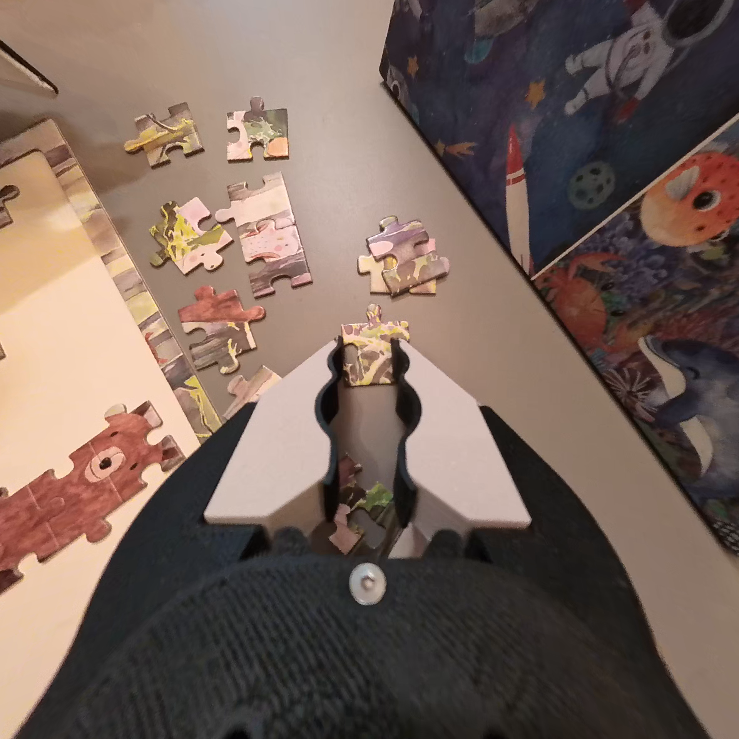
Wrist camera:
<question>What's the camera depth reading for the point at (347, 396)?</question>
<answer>15 cm</answer>
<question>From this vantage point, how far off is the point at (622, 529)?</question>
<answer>14 cm</answer>
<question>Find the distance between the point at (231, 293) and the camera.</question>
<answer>16 cm</answer>
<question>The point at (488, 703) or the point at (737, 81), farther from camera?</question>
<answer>the point at (737, 81)</answer>
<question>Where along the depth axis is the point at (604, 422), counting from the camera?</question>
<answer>15 cm</answer>
